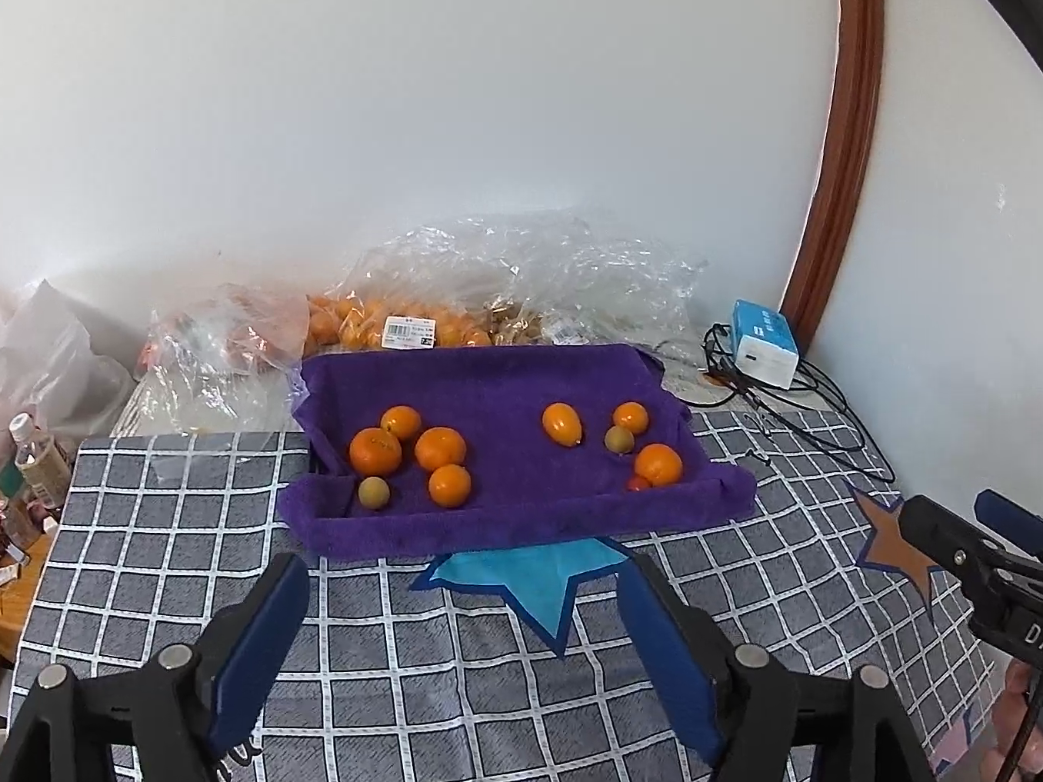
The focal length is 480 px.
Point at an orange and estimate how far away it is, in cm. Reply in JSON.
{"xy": [438, 447], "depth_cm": 36.6}
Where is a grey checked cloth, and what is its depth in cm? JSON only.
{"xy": [434, 756], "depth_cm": 21.9}
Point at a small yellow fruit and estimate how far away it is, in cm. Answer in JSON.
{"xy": [374, 492], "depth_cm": 33.9}
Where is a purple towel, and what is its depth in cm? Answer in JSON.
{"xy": [537, 489], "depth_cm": 37.6}
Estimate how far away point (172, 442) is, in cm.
36.9
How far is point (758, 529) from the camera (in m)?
0.35
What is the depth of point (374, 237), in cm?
53.3
